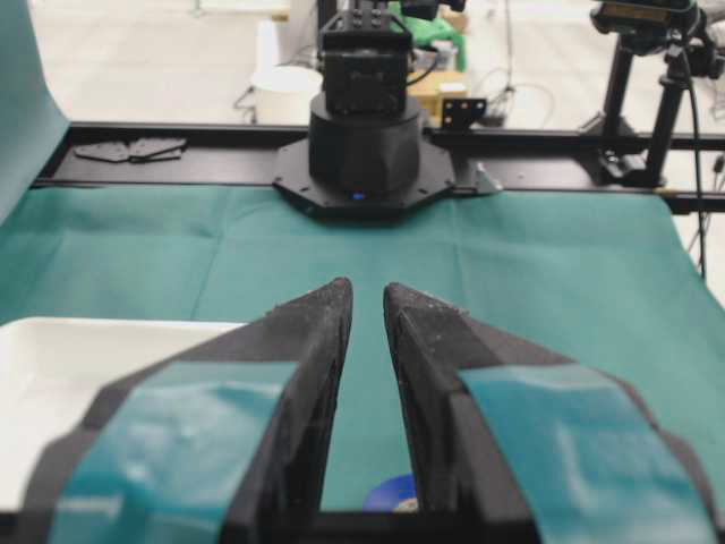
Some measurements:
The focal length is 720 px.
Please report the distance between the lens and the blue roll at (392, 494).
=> 44.6 cm
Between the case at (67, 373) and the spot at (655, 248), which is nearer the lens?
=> the case at (67, 373)
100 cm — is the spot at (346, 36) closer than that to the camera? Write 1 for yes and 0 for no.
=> 1
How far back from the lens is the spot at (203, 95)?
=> 319.9 cm
